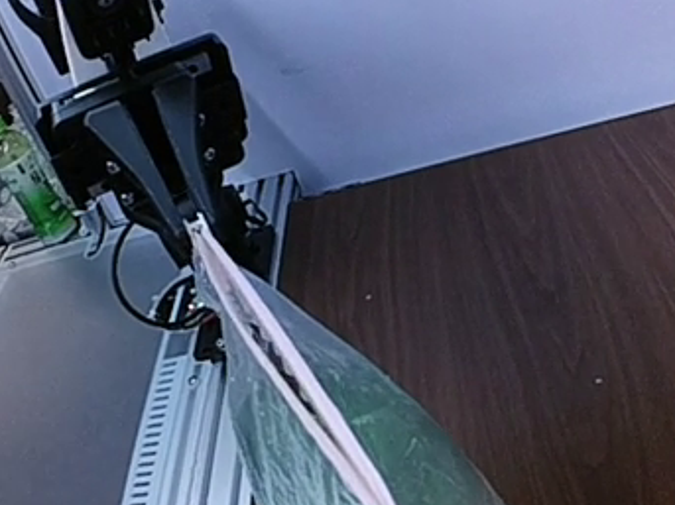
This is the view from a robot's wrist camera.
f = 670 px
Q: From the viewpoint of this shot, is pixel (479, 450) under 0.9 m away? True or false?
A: true
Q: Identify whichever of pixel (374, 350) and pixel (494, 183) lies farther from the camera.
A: pixel (494, 183)
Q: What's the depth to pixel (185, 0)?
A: 0.713 m
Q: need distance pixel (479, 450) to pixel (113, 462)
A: 0.339 m
